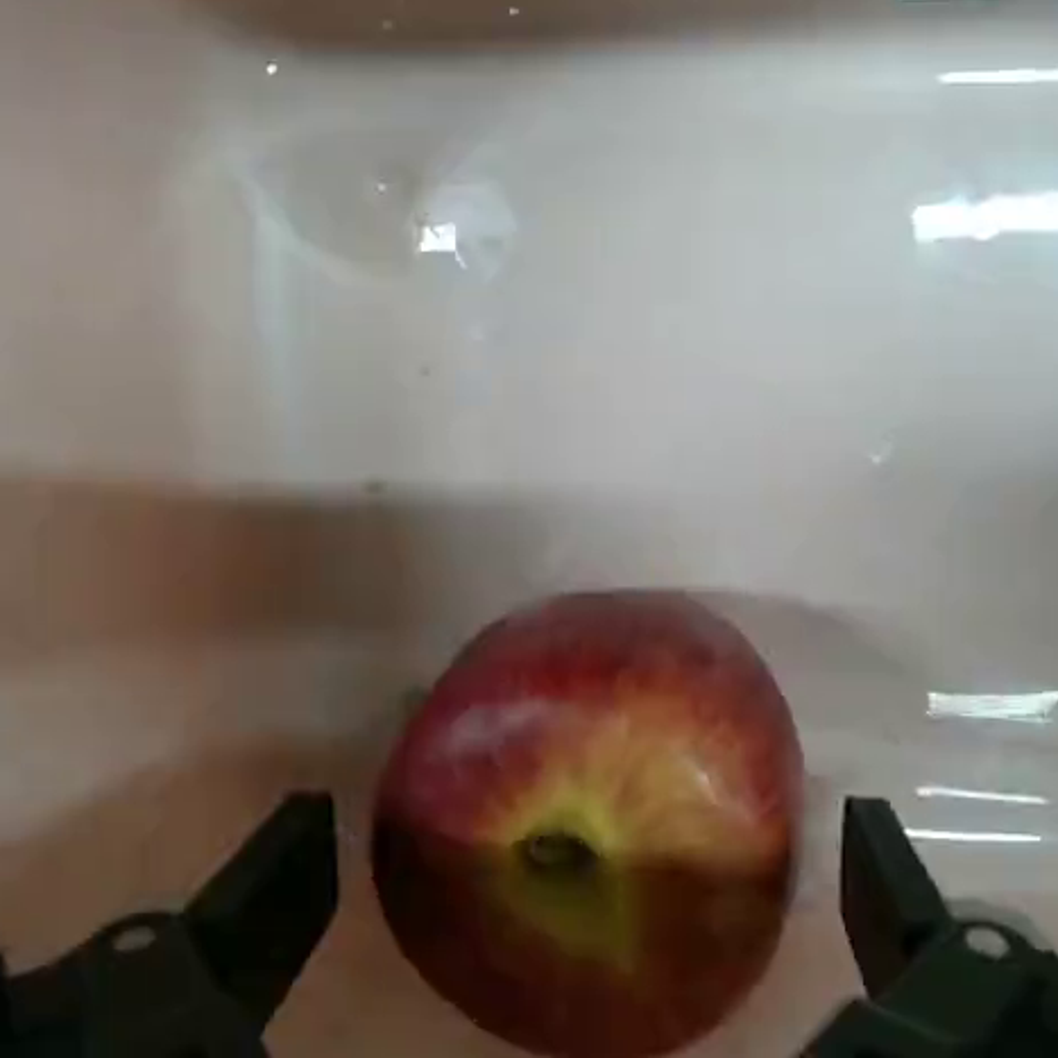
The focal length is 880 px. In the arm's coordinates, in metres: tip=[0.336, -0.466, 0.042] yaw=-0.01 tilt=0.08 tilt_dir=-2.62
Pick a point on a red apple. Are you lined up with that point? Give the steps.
Red apple: at (592, 807)
Where the gripper would land: (594, 811)
Error right in the picture: about 0.003 m
Error up in the picture: about 0.012 m
Picture right, in the arm's axes = (cos(yaw), sin(yaw)) = (cos(-0.01), sin(-0.01)) = (1.000, -0.010)
Picture up, in the arm's axes = (-sin(yaw), cos(yaw)) = (0.010, 1.000)
Move = error right * picture right + error up * picture up = 0.003 * (1.000, -0.010) + 0.012 * (0.010, 1.000) = (0.003, 0.012) m
Target = tip + move = (0.336, -0.466) + (0.003, 0.012) = (0.339, -0.454) m
Length of the move = sqrt(0.003^2 + 0.012^2) = 0.012 m
Lined up (within 0.02 m)? 0.012 < 0.02, so yes
